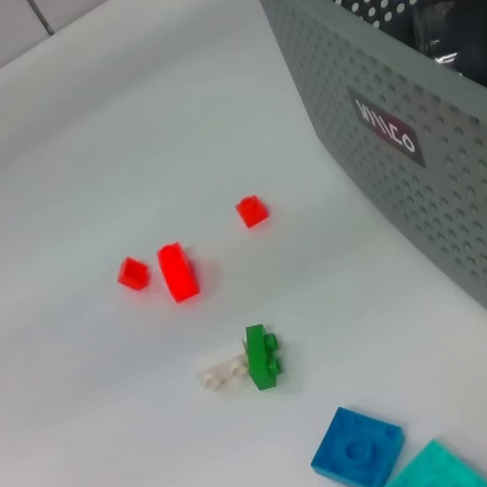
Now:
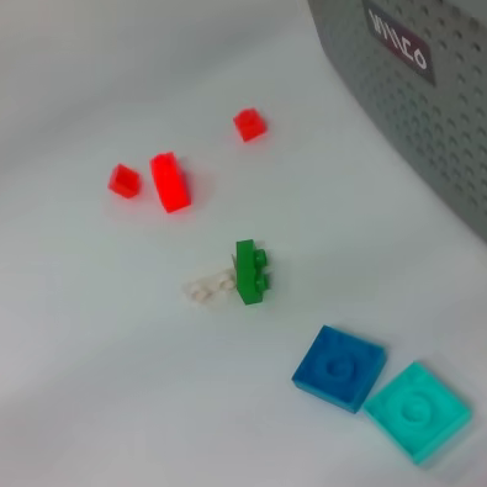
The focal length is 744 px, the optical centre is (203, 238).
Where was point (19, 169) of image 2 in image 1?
[30, 268]
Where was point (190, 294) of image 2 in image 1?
[204, 382]
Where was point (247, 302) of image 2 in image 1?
[261, 387]
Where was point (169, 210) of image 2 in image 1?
[178, 300]
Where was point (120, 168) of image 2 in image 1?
[128, 261]
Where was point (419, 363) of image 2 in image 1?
[437, 441]
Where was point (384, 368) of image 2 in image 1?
[402, 448]
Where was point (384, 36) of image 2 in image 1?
[372, 123]
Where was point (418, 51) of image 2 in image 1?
[405, 135]
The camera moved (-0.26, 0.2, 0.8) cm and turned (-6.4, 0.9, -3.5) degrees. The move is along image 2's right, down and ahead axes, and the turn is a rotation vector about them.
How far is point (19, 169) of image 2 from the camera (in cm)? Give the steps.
Match in image 1: (30, 268)
Lens distortion: small
With the camera's turn undone = (30, 268) rotated by (6.4, -0.9, 3.5) degrees = (18, 174)
Parallax in y = 174 − 169 = 5 px, too small to triangulate
Depth by eye ≈ 53.2 cm
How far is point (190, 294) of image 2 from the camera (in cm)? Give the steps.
Match in image 1: (204, 382)
Lens distortion: small
With the camera's turn undone = (204, 382) rotated by (6.4, -0.9, 3.5) degrees = (186, 297)
Parallax in x = 186 − 190 = -4 px, too small to triangulate
Depth by eye ≈ 40.7 cm
